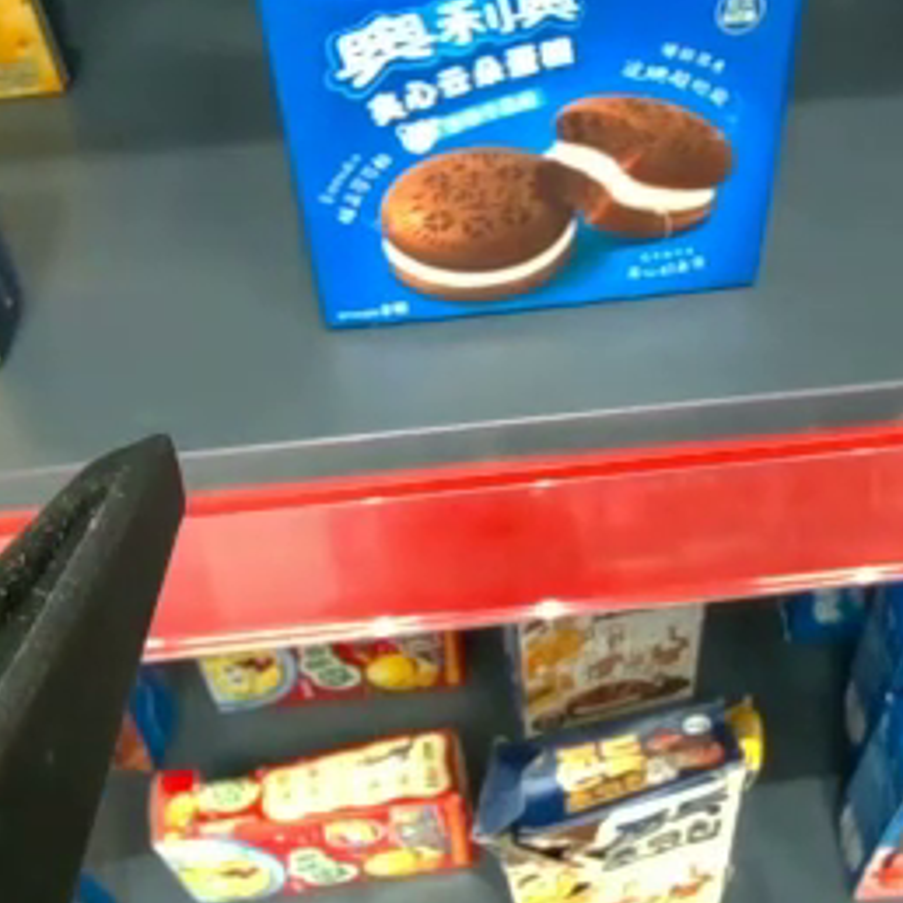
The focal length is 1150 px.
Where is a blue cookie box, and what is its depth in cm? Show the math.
Position in the image: (453, 19)
Edges: (281, 115), (782, 115)
Size in the image = 782 - 281 = 501 px
True size ≈ 10.7 cm
Depth = focal length · true size / size in the image = 1150 · 10.7 / 501 = 24.6 cm
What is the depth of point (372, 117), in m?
0.238
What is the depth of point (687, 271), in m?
0.281
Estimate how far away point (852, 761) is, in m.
0.645
